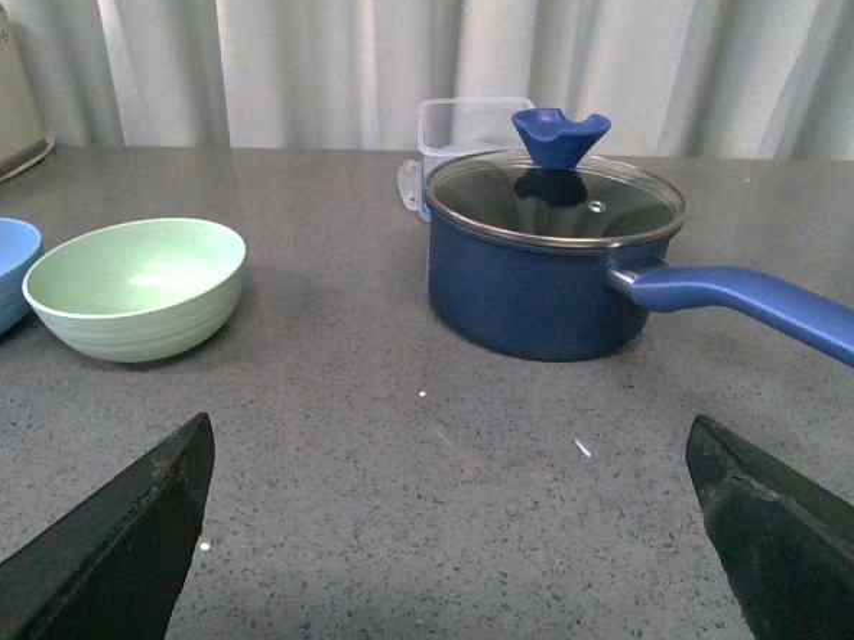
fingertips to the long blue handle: 0.225 metres
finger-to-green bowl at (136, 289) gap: 0.380 metres
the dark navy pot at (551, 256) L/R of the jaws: Right
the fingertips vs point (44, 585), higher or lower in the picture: Higher
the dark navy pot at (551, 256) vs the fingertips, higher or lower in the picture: Higher
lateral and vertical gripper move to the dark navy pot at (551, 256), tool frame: Right 0.081 metres; down 0.072 metres
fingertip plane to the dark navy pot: 0.219 metres
